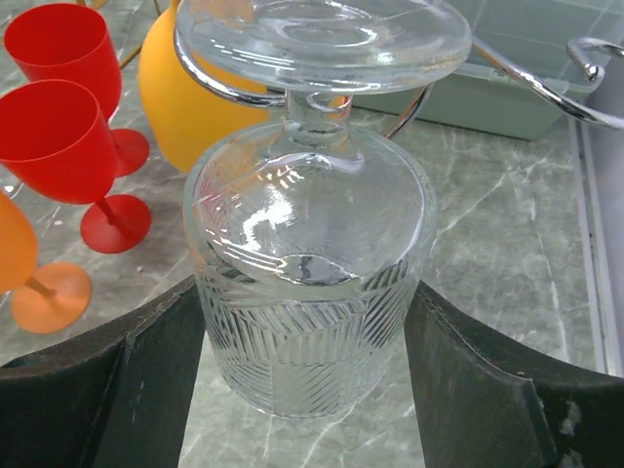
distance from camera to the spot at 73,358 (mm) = 78
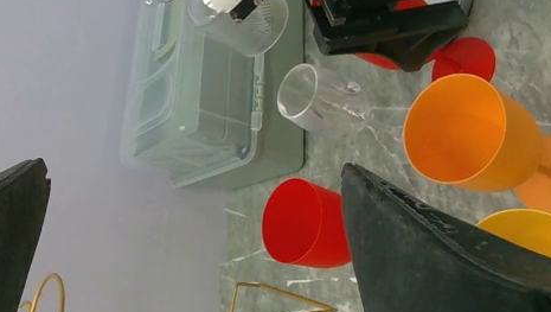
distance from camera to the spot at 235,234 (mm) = 847
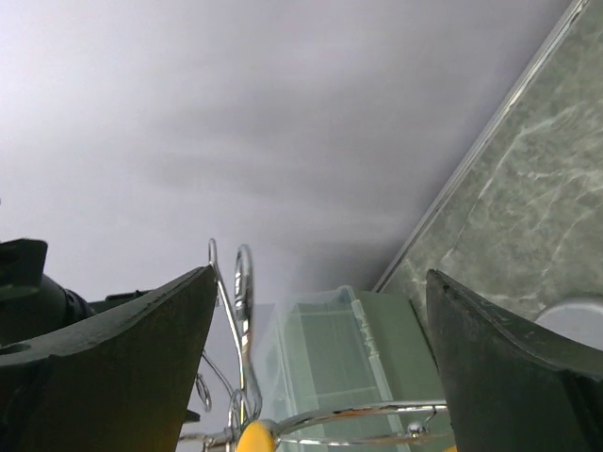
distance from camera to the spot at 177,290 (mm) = 119
